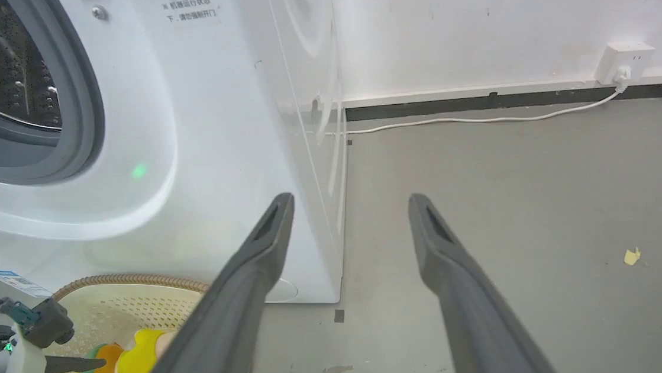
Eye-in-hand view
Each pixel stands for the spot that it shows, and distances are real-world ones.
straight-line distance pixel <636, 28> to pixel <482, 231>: 61.0 centimeters
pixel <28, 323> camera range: 26.9 centimeters
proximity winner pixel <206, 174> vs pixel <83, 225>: pixel <206, 174>
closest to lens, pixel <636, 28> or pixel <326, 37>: pixel <326, 37>
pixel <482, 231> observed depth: 53.7 centimeters
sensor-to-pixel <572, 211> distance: 53.0 centimeters
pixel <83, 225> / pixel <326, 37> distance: 44.9 centimeters
